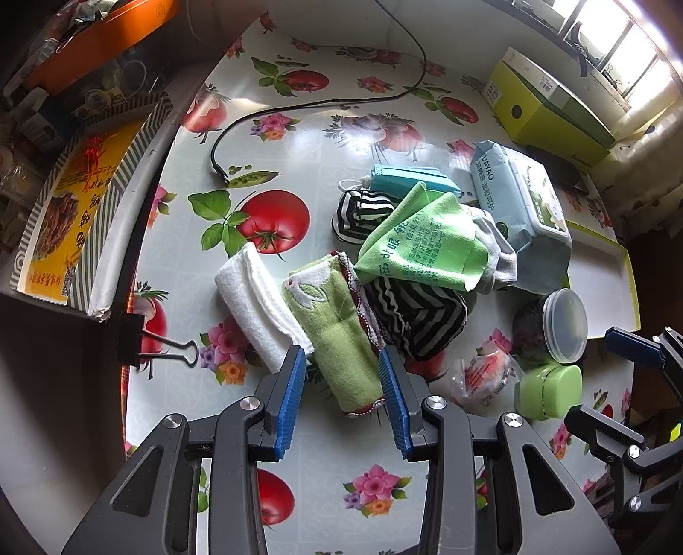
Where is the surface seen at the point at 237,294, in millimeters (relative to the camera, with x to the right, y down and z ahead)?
(-76, 6, 187)

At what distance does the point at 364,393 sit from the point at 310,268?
0.10 meters

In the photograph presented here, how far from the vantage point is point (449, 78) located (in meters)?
0.35

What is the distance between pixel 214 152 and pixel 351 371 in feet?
0.88

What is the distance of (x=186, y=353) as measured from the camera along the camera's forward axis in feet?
0.63

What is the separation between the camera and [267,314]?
0.18m

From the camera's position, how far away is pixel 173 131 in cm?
27.0

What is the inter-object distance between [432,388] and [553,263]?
179mm

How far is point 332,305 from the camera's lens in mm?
184

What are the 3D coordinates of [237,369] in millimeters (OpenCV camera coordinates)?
(-83, 68, 195)

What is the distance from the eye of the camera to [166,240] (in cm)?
21.4

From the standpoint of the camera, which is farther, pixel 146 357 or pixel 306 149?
pixel 306 149

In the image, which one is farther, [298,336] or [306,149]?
[306,149]

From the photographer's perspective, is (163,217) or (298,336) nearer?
(298,336)

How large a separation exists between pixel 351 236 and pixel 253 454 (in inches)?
7.22

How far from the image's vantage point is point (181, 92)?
0.930 ft

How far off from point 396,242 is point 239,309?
0.12 metres

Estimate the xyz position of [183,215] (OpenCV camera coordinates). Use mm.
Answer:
(-156, -71, 223)

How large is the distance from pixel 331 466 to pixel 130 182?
0.39 metres

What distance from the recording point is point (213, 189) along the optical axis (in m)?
0.23

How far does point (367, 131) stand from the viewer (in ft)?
0.90
